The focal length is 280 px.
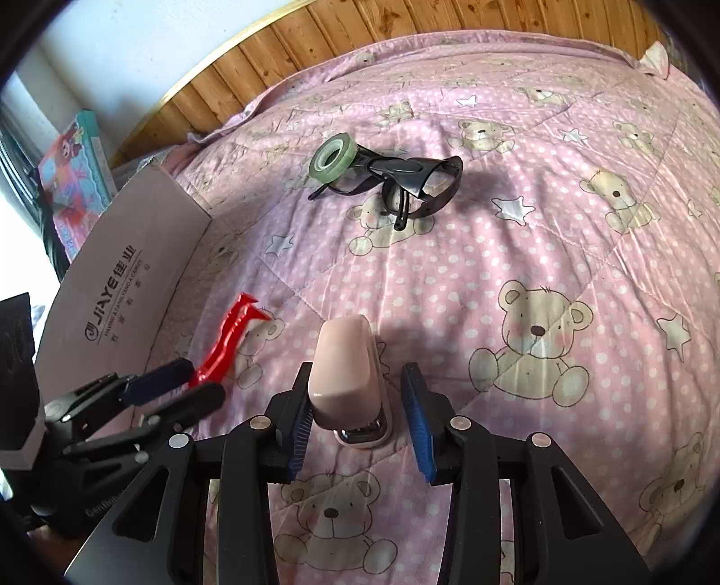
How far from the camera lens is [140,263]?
22.4cm

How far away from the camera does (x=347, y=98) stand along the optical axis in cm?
36.2

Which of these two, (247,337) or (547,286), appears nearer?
(547,286)

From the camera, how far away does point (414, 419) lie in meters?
0.089

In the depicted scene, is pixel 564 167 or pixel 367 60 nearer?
pixel 564 167

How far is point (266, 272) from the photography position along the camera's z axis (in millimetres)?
208

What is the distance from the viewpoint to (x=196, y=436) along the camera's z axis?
0.152 m

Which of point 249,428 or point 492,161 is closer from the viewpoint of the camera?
point 249,428

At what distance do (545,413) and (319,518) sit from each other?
4.49 inches

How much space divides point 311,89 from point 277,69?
0.113 metres

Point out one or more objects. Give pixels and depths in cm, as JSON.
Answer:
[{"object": "pink stapler", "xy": [349, 374], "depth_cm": 9.8}]

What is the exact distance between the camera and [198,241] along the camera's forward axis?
0.982 ft

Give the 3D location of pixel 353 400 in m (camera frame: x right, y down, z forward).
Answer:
(-0.001, 0.035, 0.090)

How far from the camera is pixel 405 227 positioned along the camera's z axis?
0.570ft

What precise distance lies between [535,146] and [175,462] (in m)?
0.281

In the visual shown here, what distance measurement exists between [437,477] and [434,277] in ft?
0.347

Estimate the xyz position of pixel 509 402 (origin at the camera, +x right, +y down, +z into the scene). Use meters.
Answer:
(0.066, 0.045, 0.100)

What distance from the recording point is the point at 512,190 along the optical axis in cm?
15.4
